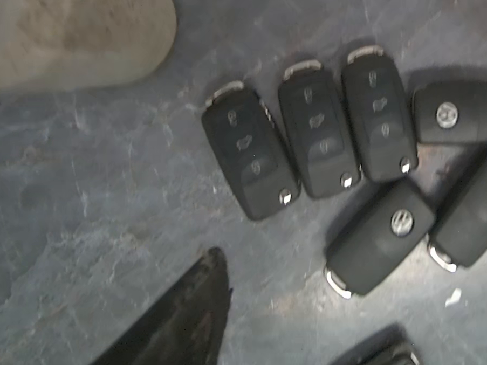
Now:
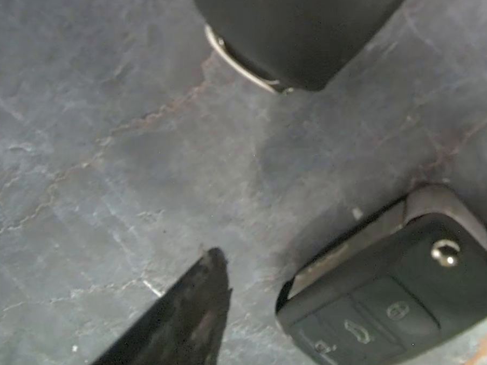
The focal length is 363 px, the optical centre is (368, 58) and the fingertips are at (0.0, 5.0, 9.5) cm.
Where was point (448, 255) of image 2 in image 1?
out of view
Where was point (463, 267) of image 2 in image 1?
out of view
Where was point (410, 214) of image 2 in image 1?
[392, 354]
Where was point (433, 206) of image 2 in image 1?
[401, 350]
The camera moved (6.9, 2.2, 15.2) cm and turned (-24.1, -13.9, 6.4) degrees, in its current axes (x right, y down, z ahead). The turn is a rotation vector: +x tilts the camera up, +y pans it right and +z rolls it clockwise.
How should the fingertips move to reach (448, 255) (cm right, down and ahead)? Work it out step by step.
Same point in image 1: out of view, so can't triangulate
Depth by eye: about 8.1 cm
Right of the camera: about 1.8 cm
Down from the camera: about 4.1 cm
From the fingertips = (right, down, depth) - fingertips = (1.8, 4.1, 8.1) - (0.0, 5.0, 9.5) = (1.8, -0.9, -1.4) cm
Between the fingers? maybe
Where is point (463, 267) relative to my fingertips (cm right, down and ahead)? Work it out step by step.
Same point in image 1: out of view, so can't triangulate
Depth by eye: about 8.1 cm
Right of the camera: about 2.1 cm
Down from the camera: about 4.4 cm
From the fingertips = (right, down, depth) - fingertips = (2.1, 4.4, 8.1) - (0.0, 5.0, 9.5) = (2.1, -0.6, -1.4) cm
Between the fingers? maybe
